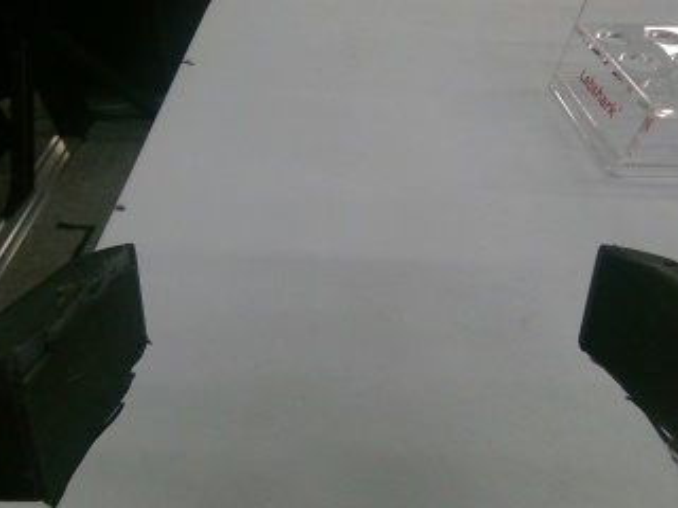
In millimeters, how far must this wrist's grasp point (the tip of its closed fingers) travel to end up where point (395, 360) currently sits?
47

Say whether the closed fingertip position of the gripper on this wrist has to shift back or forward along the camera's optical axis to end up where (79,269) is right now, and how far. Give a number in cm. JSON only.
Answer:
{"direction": "back", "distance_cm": 3.6}

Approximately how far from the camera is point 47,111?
1221 mm

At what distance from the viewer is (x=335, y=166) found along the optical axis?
20.8 centimetres

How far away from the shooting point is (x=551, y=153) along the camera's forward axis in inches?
8.70

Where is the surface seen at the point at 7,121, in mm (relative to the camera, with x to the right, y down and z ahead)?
(-789, -315, 1044)

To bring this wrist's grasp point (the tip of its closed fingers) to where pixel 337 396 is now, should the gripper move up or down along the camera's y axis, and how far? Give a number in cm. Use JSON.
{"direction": "down", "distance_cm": 4.0}

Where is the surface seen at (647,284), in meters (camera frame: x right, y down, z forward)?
(0.053, 0.005, 0.082)

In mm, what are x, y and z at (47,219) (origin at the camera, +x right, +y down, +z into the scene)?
(-704, -84, 1068)

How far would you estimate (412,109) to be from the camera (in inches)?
9.54

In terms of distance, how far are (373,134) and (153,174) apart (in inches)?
4.13

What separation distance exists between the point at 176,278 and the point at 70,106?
1341mm

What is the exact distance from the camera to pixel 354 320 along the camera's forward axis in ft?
0.503

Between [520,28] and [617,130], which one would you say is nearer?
[617,130]

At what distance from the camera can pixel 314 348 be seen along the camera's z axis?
14.6 centimetres

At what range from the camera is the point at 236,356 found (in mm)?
142

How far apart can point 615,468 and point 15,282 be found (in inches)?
44.20

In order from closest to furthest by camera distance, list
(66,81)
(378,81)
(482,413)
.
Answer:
(482,413) → (378,81) → (66,81)

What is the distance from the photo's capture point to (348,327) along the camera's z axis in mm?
152

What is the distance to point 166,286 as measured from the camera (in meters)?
0.158

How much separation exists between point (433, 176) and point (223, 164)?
0.094 m

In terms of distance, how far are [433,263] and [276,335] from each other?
0.211ft

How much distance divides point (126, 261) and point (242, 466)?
0.069 meters

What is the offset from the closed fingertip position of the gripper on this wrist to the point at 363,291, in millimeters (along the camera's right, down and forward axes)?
(5, 11, 50)

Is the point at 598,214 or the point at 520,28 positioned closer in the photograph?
the point at 598,214

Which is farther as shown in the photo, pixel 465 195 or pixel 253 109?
pixel 253 109

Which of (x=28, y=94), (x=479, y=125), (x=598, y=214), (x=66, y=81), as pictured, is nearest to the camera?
(x=598, y=214)
